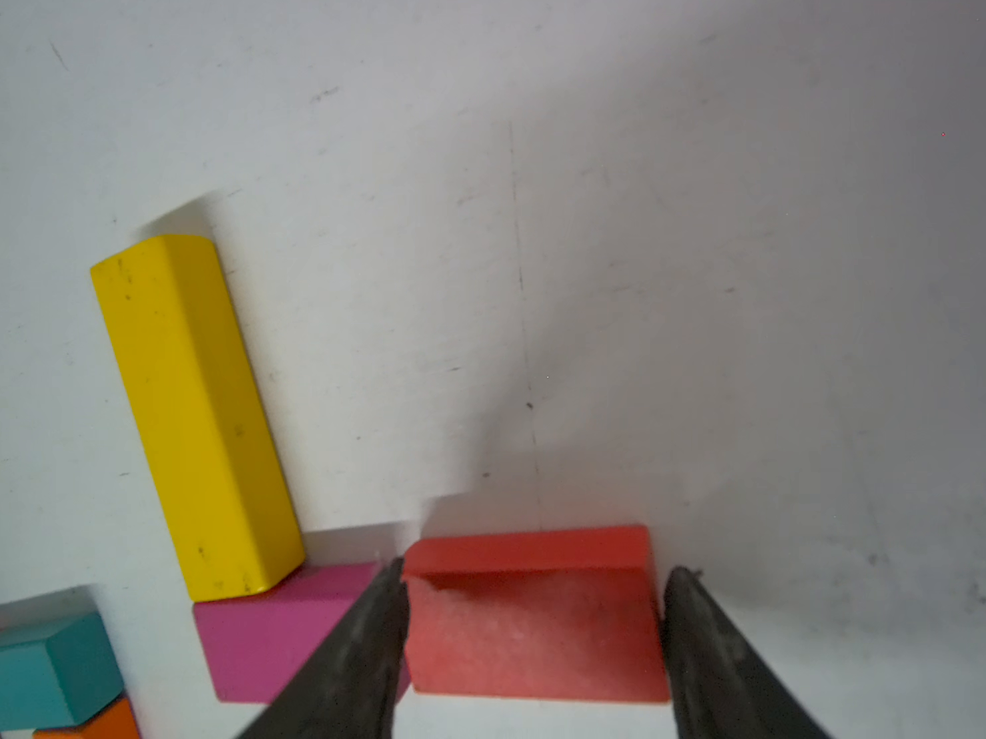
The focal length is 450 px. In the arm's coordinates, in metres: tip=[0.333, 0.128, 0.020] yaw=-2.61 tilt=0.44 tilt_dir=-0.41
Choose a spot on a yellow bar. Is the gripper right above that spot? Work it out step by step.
Yellow bar: at (159, 284)
Where the gripper would land: (544, 594)
Offset right in the picture ≈ -0.100 m
Offset up in the picture ≈ 0.060 m
Picture right, in the arm's axes = (cos(yaw), sin(yaw)) = (cos(-2.61), sin(-2.61)) = (-0.862, -0.507)
Picture up, in the arm's axes = (-sin(yaw), cos(yaw)) = (0.507, -0.862)
Move = offset right · picture right + offset up · picture up = -0.100 · (-0.862, -0.507) + 0.060 · (0.507, -0.862) = (0.117, -0.001) m
Goal = tip + move = (0.333, 0.128) + (0.117, -0.001) = (0.450, 0.127) m
Distance to move = √(0.117² + (-0.001)²) = 0.117 m
Lined up (within 0.02 m)? 0.117 ≥ 0.02, so no
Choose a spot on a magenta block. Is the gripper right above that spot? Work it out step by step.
Magenta block: at (261, 634)
Where the gripper would land: (544, 594)
Offset right in the picture ≈ -0.077 m
Offset up in the picture ≈ -0.026 m
Picture right, in the arm's axes = (cos(yaw), sin(yaw)) = (cos(-2.61), sin(-2.61)) = (-0.862, -0.507)
Picture up, in the arm's axes = (-sin(yaw), cos(yaw)) = (0.507, -0.862)
Move = offset right · picture right + offset up · picture up = -0.077 · (-0.862, -0.507) + (-0.026) · (0.507, -0.862) = (0.053, 0.061) m
Goal = tip + move = (0.333, 0.128) + (0.053, 0.061) = (0.386, 0.189) m
Distance to move = √(0.053² + 0.061²) = 0.081 m
Lined up (within 0.02 m)? 0.081 ≥ 0.02, so no
